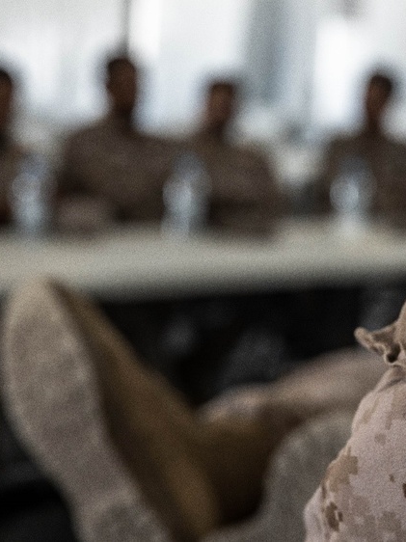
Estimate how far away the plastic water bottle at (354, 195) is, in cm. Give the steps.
Opposite edges: (353, 157), (349, 234)
Physical size ≈ 26.5 cm
Apparent size = √((353 − 349)² + (234 − 157)²) = 77 px
Focal length ≈ 1010 px
Depth = focal length × physical size ÷ apparent size = 1010 × 26.5 ÷ 77 = 347.6 cm
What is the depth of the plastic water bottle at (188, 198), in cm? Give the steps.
Opposite edges: (187, 152), (184, 235)
Physical size ≈ 24.4 cm
Apparent size = √((187 − 184)² + (235 − 152)²) = 83 px
Depth = focal length × physical size ÷ apparent size = 1010 × 24.4 ÷ 83 = 296.9 cm
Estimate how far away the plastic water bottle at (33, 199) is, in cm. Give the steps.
Opposite edges: (31, 153), (28, 234)
Physical size ≈ 21.5 cm
Apparent size = √((31 − 28)² + (234 − 153)²) = 81 px
Depth = focal length × physical size ÷ apparent size = 1010 × 21.5 ÷ 81 = 268.1 cm
